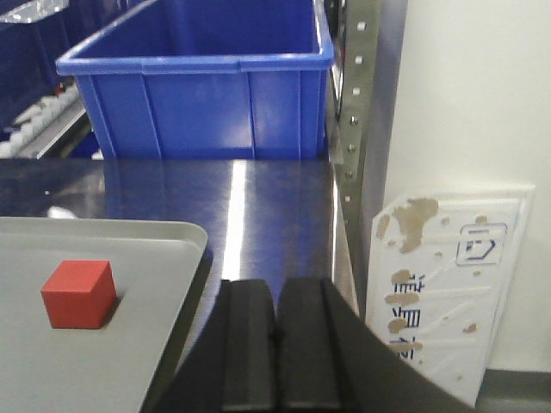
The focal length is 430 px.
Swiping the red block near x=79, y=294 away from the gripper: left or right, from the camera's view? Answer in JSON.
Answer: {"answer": "left"}
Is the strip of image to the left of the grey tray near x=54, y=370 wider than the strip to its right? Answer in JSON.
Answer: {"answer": "no"}
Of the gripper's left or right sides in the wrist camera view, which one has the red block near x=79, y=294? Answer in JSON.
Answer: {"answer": "left"}
